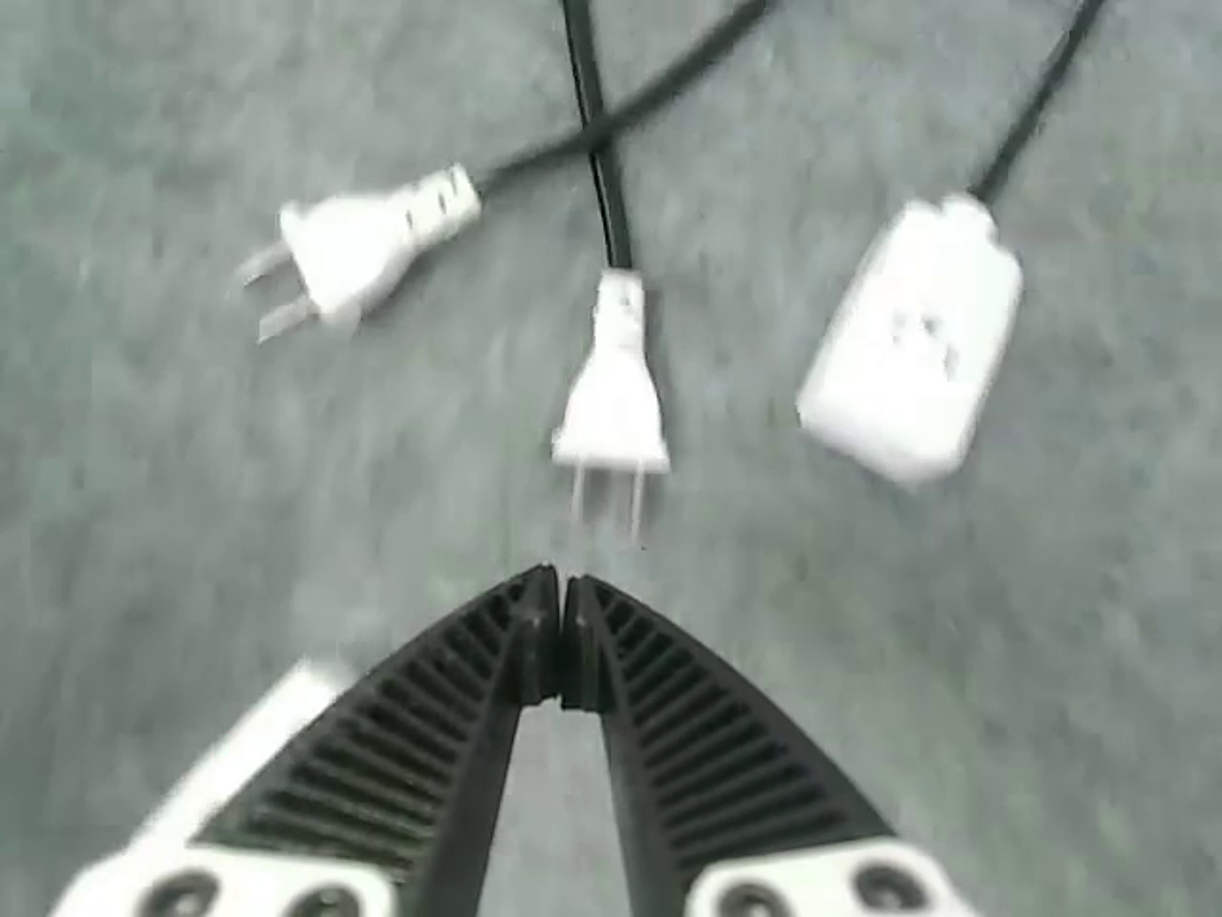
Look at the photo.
(1) Before I do anything, I need to know how wide the white outlet socket is.
Solution: 33 mm
(2) Tell me how long the white outlet socket is, end to end.
Solution: About 62 mm.
(3) Need depth of the white outlet socket from the camera.
Solution: 170 mm.
